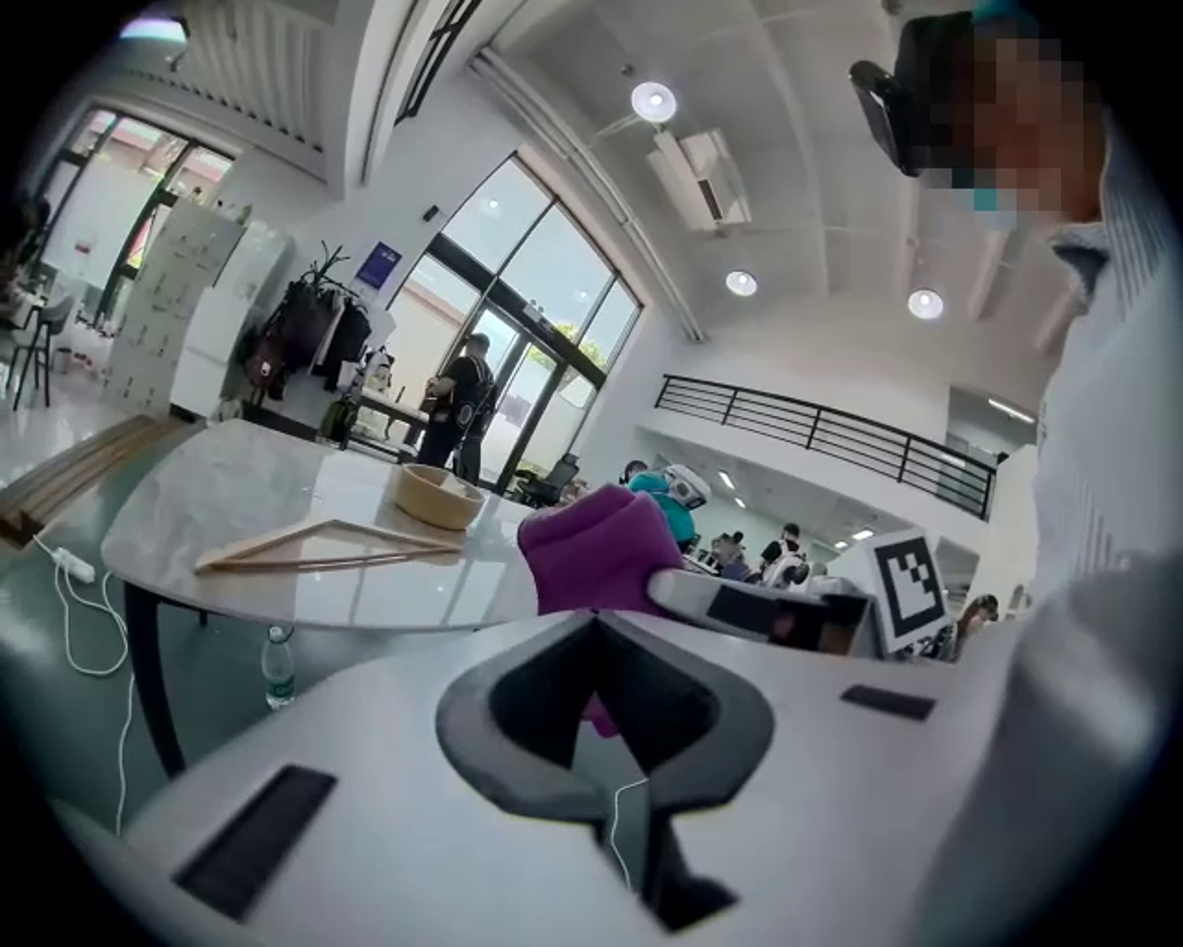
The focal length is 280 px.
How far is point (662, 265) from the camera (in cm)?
400.6
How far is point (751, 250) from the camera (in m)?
3.772
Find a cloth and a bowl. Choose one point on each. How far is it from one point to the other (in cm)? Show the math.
Cloth: pixel (597, 548), depth ≈ 18.1 cm
Bowl: pixel (440, 498), depth ≈ 57.5 cm
Offset in the image plane ≈ 33.3 cm
Depth offset = 57.5 − 18.1 = 39.4 cm
Distance = √(offset in the image plane² + depth offset²) = √(33.3² + 39.4²) = 51.6 cm
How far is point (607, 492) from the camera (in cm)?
18.7
